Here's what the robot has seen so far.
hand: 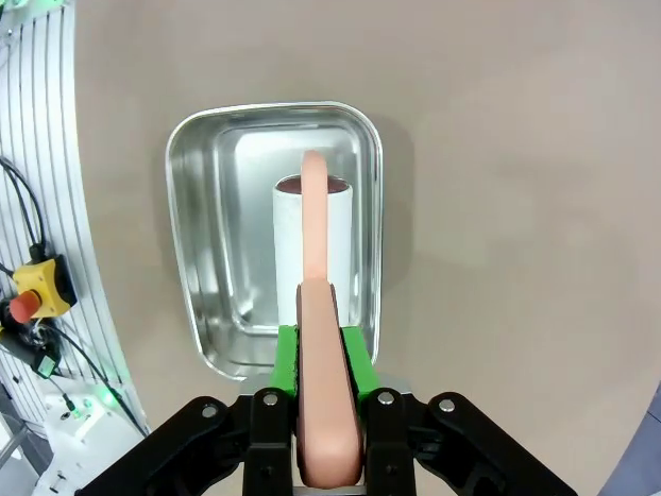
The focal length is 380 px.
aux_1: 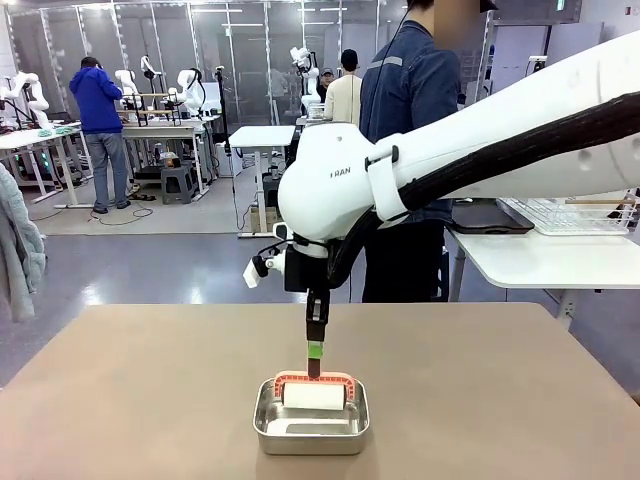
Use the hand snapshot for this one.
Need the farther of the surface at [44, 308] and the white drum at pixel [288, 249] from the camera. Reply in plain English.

Out of the surface at [44, 308] and the white drum at pixel [288, 249], the one further from the camera is the surface at [44, 308].

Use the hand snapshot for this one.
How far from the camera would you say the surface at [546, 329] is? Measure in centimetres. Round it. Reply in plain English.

The distance between the lens and the surface at [546, 329] is 30 cm.

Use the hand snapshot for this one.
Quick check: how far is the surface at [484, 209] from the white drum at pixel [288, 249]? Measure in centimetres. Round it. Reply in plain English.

The distance from the surface at [484, 209] to the white drum at pixel [288, 249] is 16 cm.

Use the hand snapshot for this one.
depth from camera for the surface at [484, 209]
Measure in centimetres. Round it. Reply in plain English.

The surface at [484, 209] lies at roughly 27 cm from the camera.

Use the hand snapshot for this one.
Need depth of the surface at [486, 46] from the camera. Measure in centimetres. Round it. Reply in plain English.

Relative to the camera, the surface at [486, 46] sits at a depth of 23 cm.

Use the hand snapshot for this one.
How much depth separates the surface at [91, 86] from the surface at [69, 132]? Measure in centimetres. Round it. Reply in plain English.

How much farther the surface at [69, 132] is than the surface at [91, 86] from the camera: 16 cm.

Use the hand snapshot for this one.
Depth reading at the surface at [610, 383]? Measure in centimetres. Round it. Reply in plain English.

The estimated depth of the surface at [610, 383] from the camera is 31 cm.

